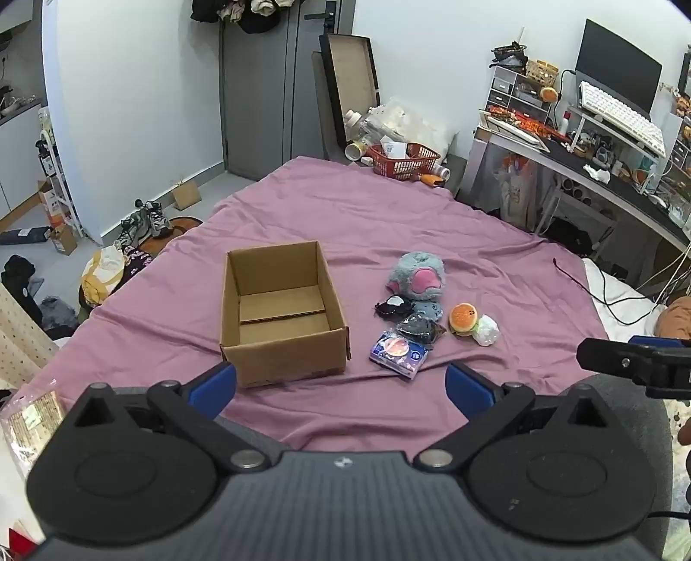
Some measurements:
Question: Please tell me the depth of pixel (516,308) as seen from the camera.
Answer: 52.2cm.

Question: What's the depth of pixel (498,162) in this frame?
Answer: 102.1cm.

Question: How much distance separates the camera from pixel (370,212)?
Answer: 70.6cm.

Question: How far back from the lens is pixel (122,171)?
Answer: 111.3cm.

